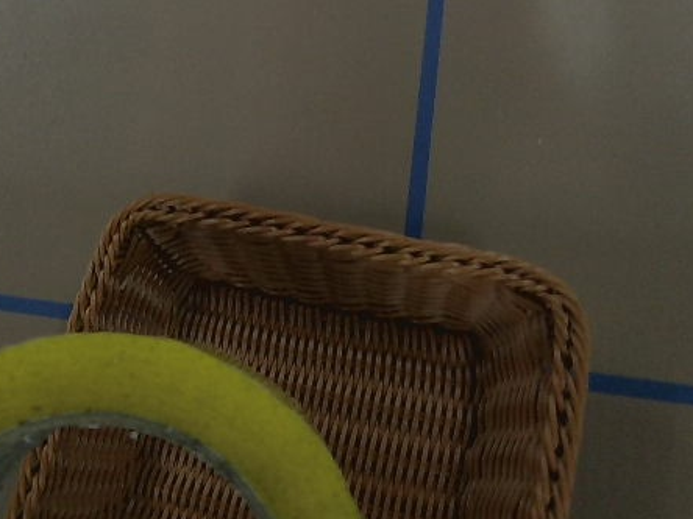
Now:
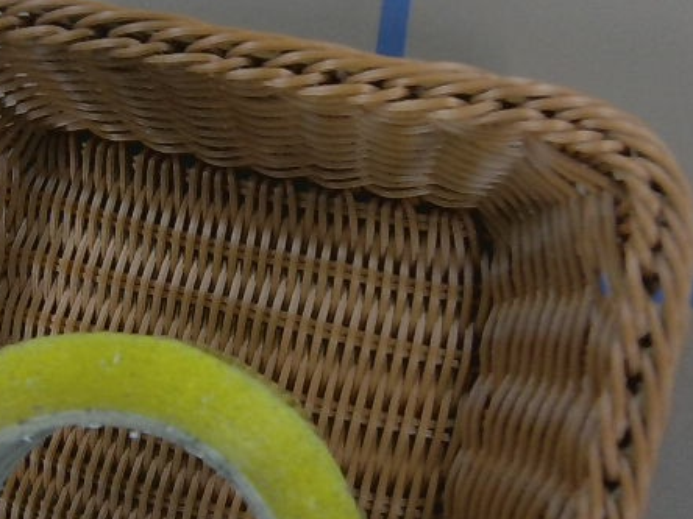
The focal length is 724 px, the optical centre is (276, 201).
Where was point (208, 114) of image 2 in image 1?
[310, 270]
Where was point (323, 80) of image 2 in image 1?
[383, 251]
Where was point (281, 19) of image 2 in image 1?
[345, 213]
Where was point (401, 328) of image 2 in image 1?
[428, 405]
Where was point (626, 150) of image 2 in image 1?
[550, 290]
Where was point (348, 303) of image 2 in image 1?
[394, 389]
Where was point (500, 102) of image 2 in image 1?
[481, 264]
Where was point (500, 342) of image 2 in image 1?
[489, 411]
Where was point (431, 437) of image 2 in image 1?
[449, 475]
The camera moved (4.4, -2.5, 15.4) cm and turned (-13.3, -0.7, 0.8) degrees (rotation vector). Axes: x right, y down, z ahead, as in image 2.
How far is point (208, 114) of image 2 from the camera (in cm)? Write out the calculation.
Same point in image 1: (310, 270)
Lens distortion: small
Corrected for the turn = (310, 270) rotated by (13.3, 0.7, -0.8) degrees = (319, 101)
Shift in x = 319 - 208 = 111 px
Pixels from centre = 319 - 276 = 43 px
Depth = (focal length * move right - pixels from centre * move ahead) / shift = (724 * 4.4 - 43 * 15.4) / 111 = (3185.6 - 662.2) / 111 = 2523.4 / 111 = 22.7 cm
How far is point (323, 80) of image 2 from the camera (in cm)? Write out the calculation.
Same point in image 1: (383, 251)
Lens distortion: small
Corrected for the turn = (383, 251) rotated by (13.3, 0.7, -0.8) degrees = (393, 80)
Shift in x = 393 - 323 = 70 px
Pixels from centre = 393 - 276 = 117 px
Depth = (focal length * move right - pixels from centre * move ahead) / shift = (724 * 4.4 - 117 * 15.4) / 70 = (3185.6 - 1801.8) / 70 = 1383.8 / 70 = 19.8 cm
